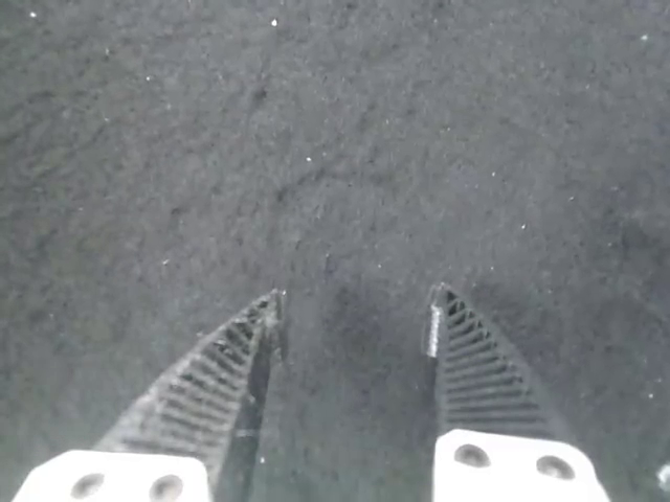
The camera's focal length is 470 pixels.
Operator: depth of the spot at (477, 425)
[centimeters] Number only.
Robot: 8.6
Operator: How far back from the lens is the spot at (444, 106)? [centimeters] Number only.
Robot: 15.2
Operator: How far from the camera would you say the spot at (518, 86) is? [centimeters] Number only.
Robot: 15.3
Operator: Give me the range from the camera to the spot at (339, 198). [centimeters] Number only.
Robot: 14.8
